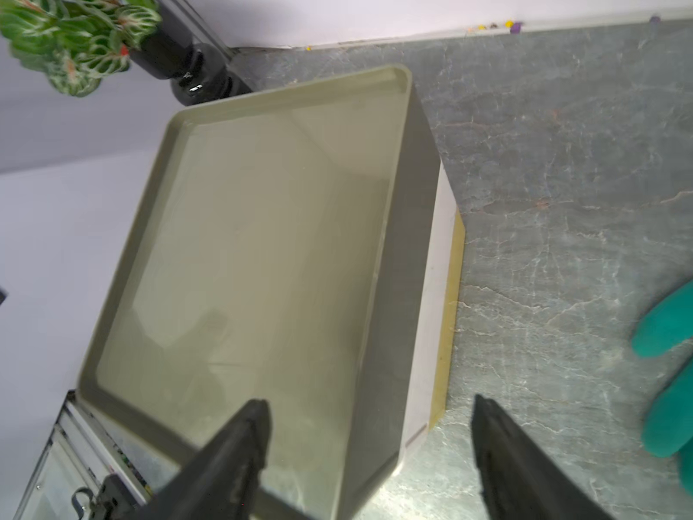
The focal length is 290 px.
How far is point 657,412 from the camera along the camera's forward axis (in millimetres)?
206

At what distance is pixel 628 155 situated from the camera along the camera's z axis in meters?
0.253

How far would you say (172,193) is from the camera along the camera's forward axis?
0.664 feet

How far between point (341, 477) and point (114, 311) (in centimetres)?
17.7

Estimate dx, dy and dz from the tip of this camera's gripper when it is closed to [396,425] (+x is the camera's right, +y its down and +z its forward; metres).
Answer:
(0.020, 0.034, 0.061)

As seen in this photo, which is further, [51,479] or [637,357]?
[51,479]

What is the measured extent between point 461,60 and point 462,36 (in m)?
0.036

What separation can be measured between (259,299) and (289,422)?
0.055 meters

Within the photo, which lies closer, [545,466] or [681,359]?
[545,466]

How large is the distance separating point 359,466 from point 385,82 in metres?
0.166

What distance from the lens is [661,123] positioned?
24.6 cm

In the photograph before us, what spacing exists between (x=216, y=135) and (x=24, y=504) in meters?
0.804

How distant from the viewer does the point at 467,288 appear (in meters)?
0.298

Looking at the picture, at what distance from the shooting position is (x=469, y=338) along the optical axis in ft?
0.942

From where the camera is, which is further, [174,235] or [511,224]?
[511,224]

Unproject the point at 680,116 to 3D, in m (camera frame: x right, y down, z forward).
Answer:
(0.304, -0.122, 0.240)

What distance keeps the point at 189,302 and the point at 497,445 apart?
16.3cm

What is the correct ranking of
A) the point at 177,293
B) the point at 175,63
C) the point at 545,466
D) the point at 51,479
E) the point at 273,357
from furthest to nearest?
the point at 51,479 → the point at 175,63 → the point at 177,293 → the point at 273,357 → the point at 545,466

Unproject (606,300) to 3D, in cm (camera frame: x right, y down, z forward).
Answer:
(23.0, 3.4, 24.1)

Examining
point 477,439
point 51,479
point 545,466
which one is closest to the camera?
point 545,466

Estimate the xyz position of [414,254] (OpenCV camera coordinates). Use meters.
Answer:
(0.038, -0.003, 0.156)

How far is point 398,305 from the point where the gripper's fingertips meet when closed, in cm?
5.7

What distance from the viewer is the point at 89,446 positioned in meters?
0.540

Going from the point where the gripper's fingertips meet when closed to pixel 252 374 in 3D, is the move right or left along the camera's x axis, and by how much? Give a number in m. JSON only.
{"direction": "left", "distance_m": 0.052}

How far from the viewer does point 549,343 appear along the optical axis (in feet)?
0.835

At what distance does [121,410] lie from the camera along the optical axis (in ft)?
0.578

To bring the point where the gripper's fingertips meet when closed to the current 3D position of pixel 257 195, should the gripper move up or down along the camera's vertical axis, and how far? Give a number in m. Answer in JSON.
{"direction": "up", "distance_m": 0.083}
